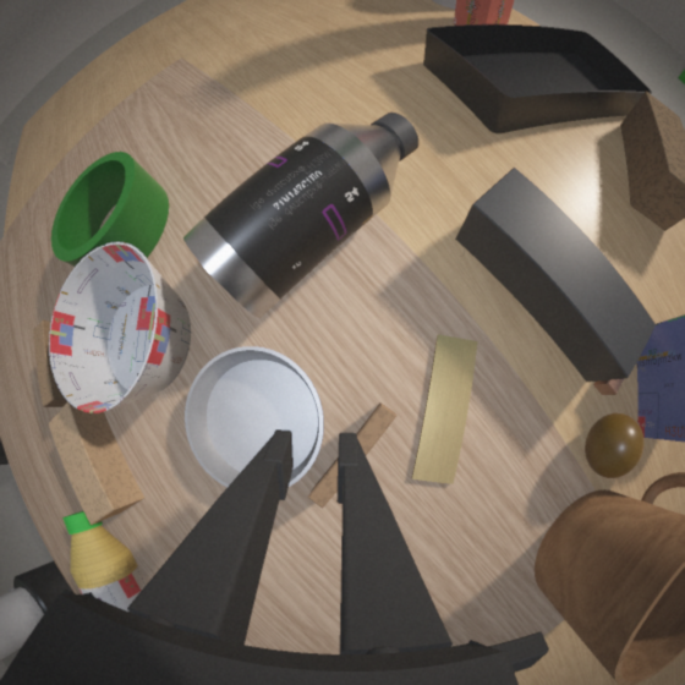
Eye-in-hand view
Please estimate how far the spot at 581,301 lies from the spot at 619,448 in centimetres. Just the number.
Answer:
8.4
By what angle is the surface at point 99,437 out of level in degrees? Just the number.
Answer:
90
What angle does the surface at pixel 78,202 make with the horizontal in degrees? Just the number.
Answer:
90
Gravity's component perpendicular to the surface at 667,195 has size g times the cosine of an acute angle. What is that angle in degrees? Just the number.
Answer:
90
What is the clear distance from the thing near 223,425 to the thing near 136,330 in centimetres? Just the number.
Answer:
1.8
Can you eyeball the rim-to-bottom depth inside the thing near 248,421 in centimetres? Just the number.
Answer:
1.6
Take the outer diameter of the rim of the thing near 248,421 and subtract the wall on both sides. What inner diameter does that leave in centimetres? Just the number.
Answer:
7.7
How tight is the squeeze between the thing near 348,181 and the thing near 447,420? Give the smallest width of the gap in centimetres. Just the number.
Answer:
7.3
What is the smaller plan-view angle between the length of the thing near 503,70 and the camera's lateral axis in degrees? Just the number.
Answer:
24
